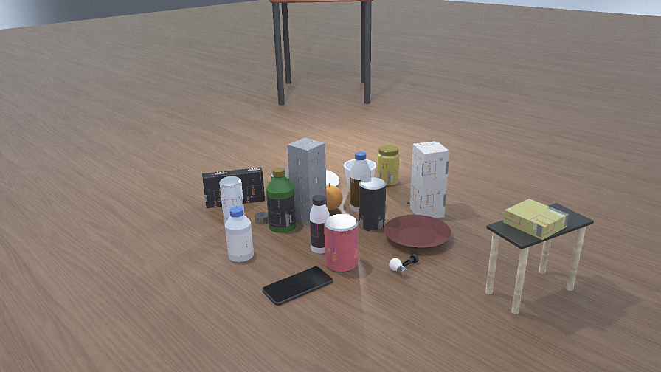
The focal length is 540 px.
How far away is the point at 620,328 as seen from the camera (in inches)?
39.55

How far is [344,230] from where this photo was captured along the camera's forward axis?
1142 mm

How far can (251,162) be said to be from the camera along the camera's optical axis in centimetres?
177.9

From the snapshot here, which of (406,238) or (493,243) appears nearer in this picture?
(493,243)

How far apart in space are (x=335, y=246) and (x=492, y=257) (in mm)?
324

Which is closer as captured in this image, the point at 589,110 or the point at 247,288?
the point at 247,288

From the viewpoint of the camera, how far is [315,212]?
48.17 inches

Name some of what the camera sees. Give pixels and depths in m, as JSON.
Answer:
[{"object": "jar", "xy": [388, 164], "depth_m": 1.555}, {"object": "gear", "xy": [261, 218], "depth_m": 1.387}, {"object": "can", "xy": [372, 204], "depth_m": 1.315}, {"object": "bottle", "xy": [280, 203], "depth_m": 1.318}]

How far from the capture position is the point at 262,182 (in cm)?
149.2

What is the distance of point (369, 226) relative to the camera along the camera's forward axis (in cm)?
134.2

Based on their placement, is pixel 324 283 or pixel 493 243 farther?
pixel 324 283

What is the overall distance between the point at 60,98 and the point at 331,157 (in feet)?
5.00

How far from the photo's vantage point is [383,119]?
7.099ft

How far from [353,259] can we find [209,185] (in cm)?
49.5

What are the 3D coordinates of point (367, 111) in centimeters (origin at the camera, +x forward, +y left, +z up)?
(227.7, -15.8, 31.7)

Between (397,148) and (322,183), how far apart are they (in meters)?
0.30

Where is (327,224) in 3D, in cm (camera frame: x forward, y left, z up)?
(116.3, 0.7, -8.2)

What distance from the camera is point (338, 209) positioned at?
4.804ft
